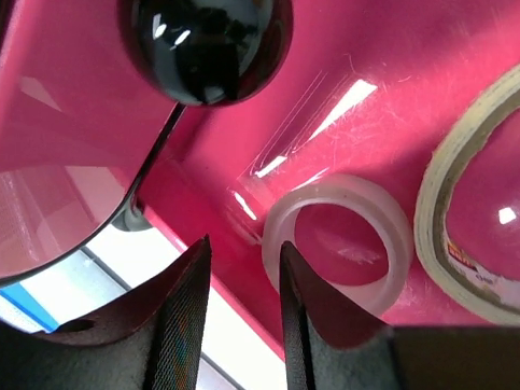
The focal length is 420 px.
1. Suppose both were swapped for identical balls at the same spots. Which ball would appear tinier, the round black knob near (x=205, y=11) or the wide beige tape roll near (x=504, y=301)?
The wide beige tape roll
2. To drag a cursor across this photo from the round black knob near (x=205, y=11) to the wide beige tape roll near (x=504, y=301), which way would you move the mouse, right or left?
Right
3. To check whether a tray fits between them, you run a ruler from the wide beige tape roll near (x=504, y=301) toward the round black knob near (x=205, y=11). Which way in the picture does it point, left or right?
Left
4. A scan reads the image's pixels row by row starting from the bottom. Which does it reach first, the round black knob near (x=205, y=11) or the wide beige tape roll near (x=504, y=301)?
The wide beige tape roll
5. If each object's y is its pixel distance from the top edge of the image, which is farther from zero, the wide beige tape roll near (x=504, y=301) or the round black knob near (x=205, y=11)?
The wide beige tape roll
